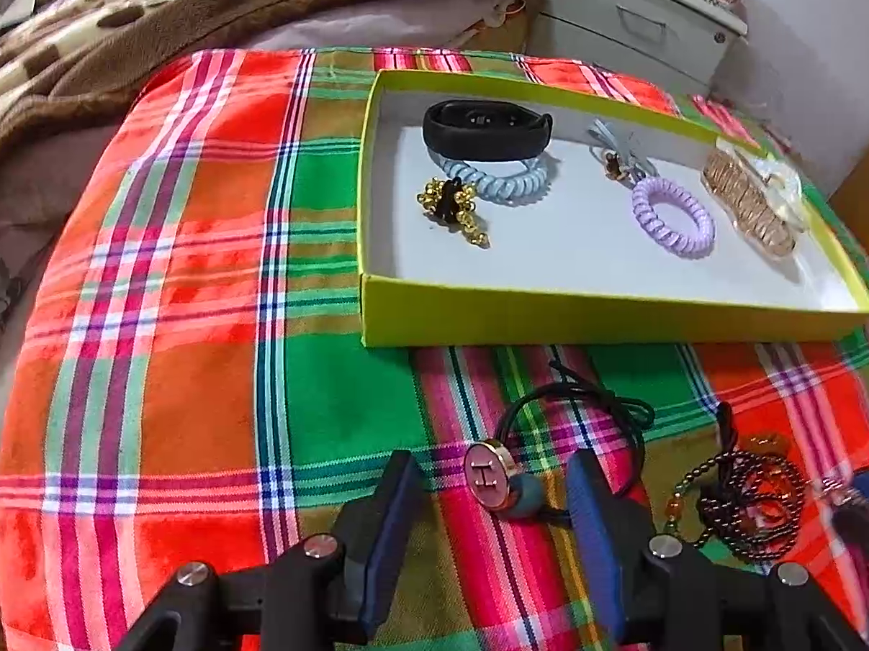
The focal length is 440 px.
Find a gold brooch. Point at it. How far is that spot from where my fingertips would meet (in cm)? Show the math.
Where the fingertips would meet: at (489, 462), depth ≈ 13.1 cm
Gold brooch: at (451, 201), depth ≈ 17.1 cm
Ahead = object depth - fingertip depth = 17.1 - 13.1 = 4.0 cm
Right of the fingertips ≈ -1.6 cm
Down from the fingertips ≈ -9.3 cm
Straight-line distance = sqrt(ahead^2 + right^2 + down^2) = sqrt(4.0^2 + (-1.6)^2 + (-9.3)^2) = 10.2 cm
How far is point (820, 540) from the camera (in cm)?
14.1
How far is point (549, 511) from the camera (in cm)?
12.6
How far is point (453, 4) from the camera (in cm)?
49.3
